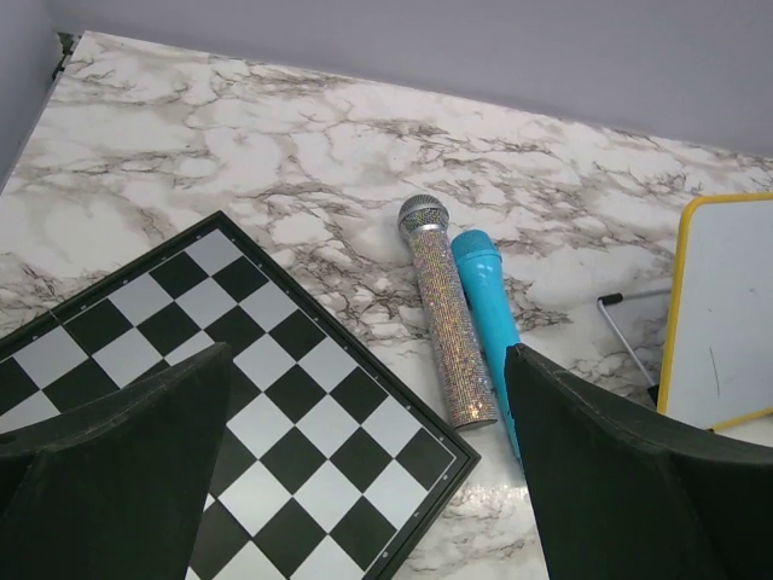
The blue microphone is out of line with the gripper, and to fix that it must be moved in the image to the left.
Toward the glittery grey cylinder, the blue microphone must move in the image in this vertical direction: down.
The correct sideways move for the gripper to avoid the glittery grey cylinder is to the left.
